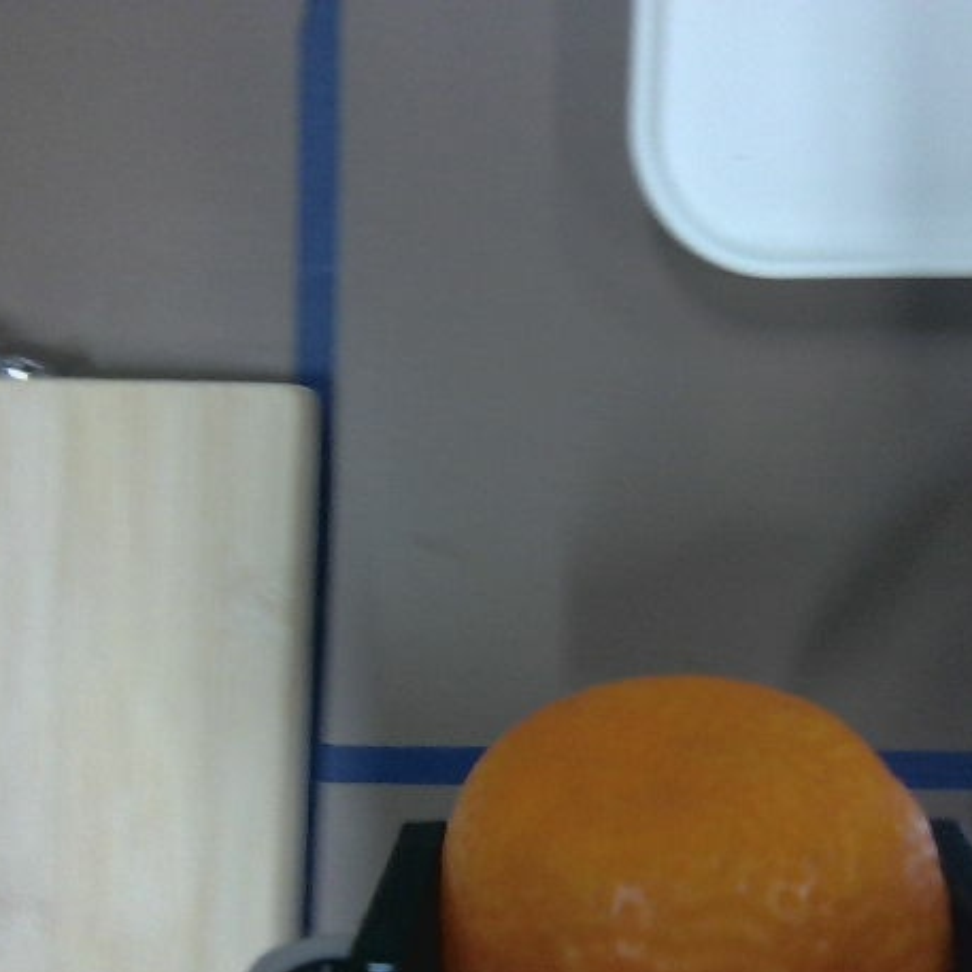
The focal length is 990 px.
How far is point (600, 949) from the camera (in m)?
0.118
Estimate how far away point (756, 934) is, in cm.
11.7
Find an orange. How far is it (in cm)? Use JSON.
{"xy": [677, 849], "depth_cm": 11.9}
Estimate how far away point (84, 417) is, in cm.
23.1
